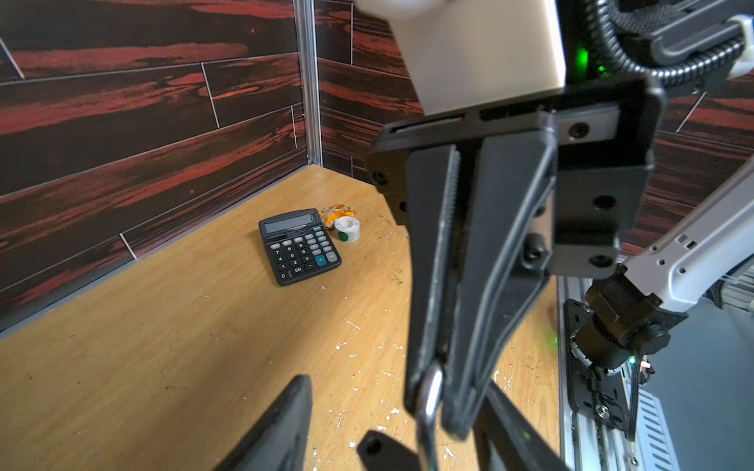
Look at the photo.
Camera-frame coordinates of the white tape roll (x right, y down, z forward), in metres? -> (-0.089, -0.030, 0.560)
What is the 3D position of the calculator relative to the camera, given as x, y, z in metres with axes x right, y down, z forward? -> (-0.163, 0.022, 0.496)
